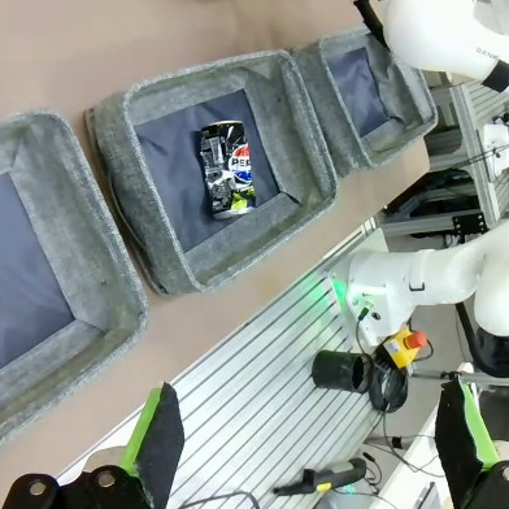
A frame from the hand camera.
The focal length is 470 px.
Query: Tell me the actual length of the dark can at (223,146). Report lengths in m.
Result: Probably 0.114 m.
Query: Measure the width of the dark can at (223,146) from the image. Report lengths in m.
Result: Best guess: 0.056 m.
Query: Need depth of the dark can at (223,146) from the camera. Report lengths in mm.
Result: About 539 mm from the camera.
